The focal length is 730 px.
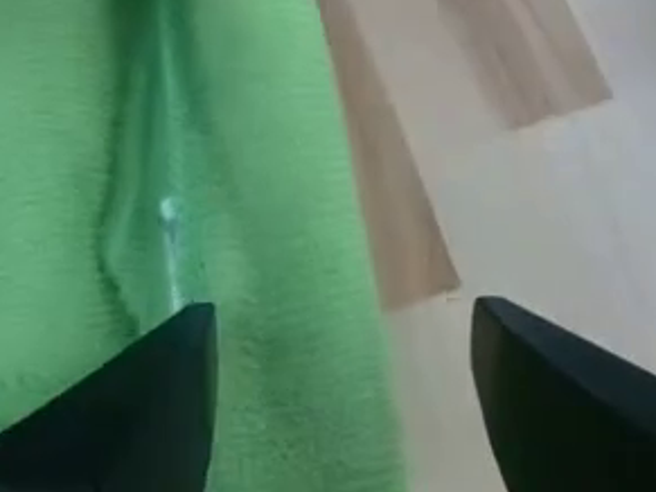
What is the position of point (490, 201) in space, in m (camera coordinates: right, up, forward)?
(0.032, 0.009, 0.146)

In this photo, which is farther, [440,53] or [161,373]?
[440,53]

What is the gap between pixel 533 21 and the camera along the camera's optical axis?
0.509 ft

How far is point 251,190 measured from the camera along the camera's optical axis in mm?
123

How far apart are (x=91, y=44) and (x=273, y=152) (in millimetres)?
49

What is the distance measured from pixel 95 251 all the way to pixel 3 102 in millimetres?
36

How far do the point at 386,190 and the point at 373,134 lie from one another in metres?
0.012

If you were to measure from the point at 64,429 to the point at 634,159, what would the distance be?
124 millimetres

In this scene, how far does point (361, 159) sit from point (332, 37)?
0.028m

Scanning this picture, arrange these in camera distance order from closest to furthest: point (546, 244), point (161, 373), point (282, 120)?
point (161, 373)
point (282, 120)
point (546, 244)

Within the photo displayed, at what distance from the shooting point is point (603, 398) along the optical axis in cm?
7.5

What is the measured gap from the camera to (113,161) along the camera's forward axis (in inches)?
5.40

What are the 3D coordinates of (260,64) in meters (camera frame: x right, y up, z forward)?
(-0.012, 0.031, 0.123)

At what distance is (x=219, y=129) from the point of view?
0.410 ft

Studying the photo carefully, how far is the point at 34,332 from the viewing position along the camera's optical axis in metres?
0.131

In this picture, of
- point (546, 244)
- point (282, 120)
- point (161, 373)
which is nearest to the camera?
point (161, 373)

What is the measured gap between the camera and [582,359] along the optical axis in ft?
0.282

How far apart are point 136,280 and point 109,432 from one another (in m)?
0.069

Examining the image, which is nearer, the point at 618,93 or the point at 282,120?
the point at 282,120

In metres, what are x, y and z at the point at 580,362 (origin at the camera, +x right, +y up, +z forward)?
(0.028, -0.013, 0.085)

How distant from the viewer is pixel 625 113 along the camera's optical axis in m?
0.152

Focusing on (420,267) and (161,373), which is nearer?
(161,373)

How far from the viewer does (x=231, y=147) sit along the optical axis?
0.406 feet
